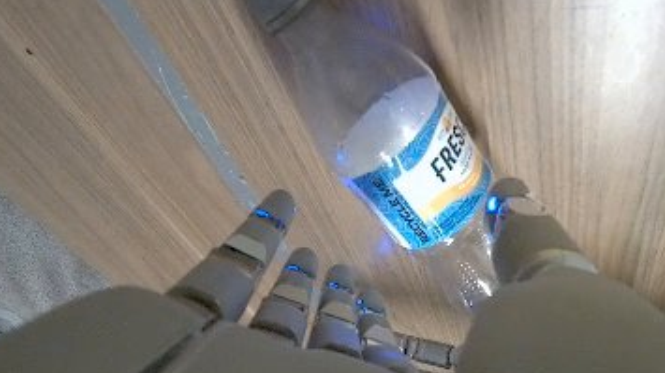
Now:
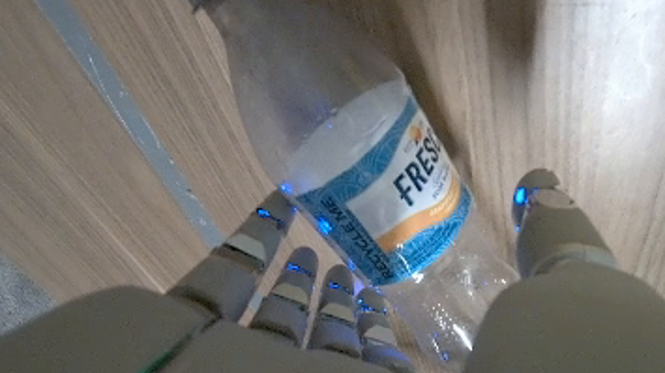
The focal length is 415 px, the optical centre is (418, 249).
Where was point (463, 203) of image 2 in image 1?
[485, 177]
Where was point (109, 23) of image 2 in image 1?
[178, 38]
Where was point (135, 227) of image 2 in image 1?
[190, 212]
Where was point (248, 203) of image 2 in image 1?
[292, 185]
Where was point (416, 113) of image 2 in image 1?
[446, 106]
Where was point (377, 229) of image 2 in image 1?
[417, 202]
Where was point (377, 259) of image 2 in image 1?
[417, 227]
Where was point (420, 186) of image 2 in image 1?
[451, 166]
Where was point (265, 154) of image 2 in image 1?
[326, 146]
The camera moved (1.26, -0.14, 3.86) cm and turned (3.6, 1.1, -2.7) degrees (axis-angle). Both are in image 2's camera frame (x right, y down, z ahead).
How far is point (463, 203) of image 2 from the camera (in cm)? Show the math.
In image 1: (485, 177)
Lens distortion: small
With the camera's turn undone = (485, 177) rotated by (-3.6, -1.1, 2.7) degrees = (479, 207)
Disparity in x = 479 - 463 = 16 px
Pixels from centre = 479 - 418 = 61 px
Depth = (focal length × move right - pixels from centre × move ahead) / disparity = (415 × 1.26 - 61 × 3.86) / 16 = (522.9 - 235.46) / 16 = 287.44 / 16 = 18.0 cm
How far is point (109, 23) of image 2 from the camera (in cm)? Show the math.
In image 1: (178, 38)
Lens distortion: small, but non-square pixels can throw off triangulation
Estimated depth ≈ 19.5 cm
